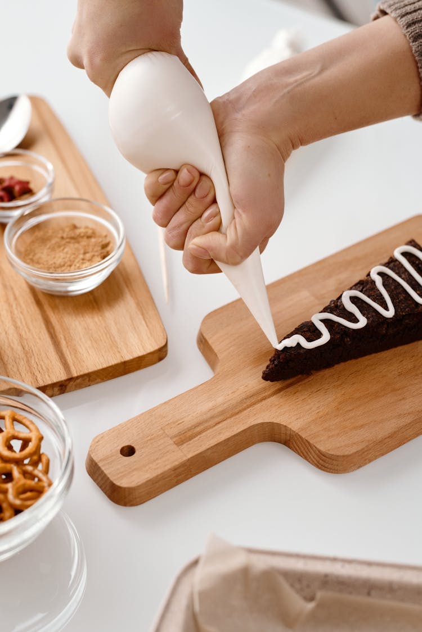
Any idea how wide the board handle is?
4.9 cm

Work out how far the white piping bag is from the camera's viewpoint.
73.1 cm

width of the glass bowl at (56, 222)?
9.1 cm

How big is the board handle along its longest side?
11.7 cm

